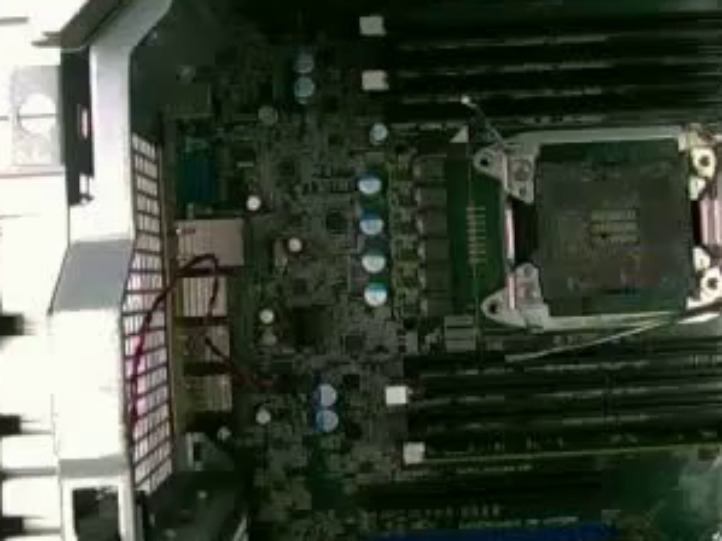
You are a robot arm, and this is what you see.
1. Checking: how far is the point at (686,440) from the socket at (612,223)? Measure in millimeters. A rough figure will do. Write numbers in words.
Eighty-six millimetres.
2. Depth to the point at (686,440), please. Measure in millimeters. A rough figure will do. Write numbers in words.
Three hundred fifty-eight millimetres.
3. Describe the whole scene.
A motherboard fills most of the view, with a square CPU socket in a metal frame on the right and long dark memory slots above and below it. Small round capacitors are scattered across the board, and a thin red and dark wire loops near the left side. Along the left edge is a brightly lit metal case with a grid-like vent.
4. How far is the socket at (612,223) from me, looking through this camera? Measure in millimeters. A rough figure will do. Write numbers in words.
Three hundred sixty millimetres.
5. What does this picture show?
It shows the inside of a computer, with a dark motherboard carrying a CPU socket, memory slots and capacitors next to a metal case.
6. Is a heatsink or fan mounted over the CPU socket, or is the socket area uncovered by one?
The socket area has no heatsink or fan over it.
